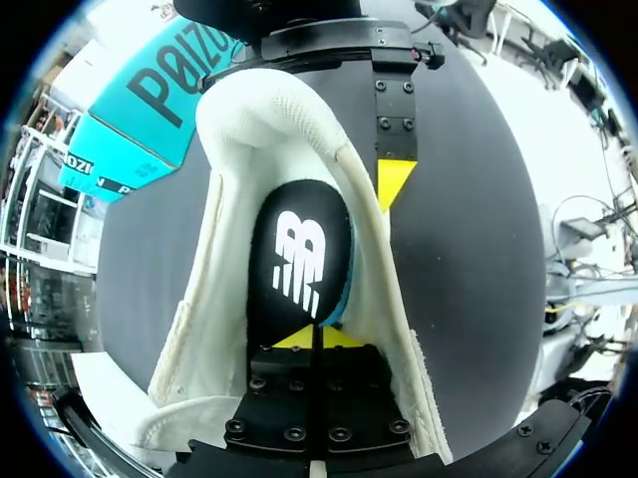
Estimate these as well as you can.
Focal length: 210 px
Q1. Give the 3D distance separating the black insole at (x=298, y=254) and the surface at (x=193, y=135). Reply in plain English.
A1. approx 23.9 centimeters

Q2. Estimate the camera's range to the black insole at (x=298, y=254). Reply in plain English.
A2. It's 12.9 centimeters away.

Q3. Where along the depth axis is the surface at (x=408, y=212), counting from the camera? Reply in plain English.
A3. It's 14.1 centimeters away.

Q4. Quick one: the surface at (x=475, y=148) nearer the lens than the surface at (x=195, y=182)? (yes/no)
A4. Yes

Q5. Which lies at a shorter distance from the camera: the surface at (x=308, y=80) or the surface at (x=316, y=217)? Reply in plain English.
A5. The surface at (x=316, y=217) is closer.

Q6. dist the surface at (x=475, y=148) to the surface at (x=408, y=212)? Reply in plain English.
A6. Straight line: 9.7 centimeters.

